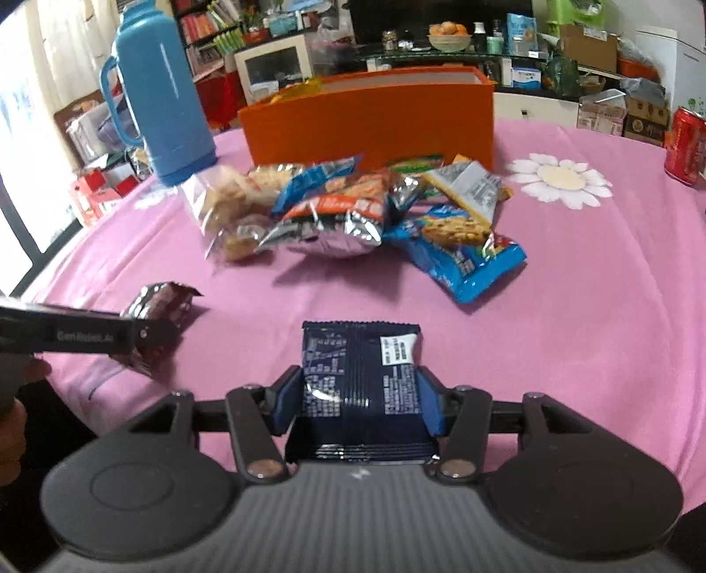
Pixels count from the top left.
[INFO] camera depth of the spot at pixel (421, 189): 24 cm
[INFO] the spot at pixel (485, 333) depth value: 18 cm
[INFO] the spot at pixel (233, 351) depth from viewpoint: 20 cm
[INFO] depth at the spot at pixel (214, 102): 158 cm
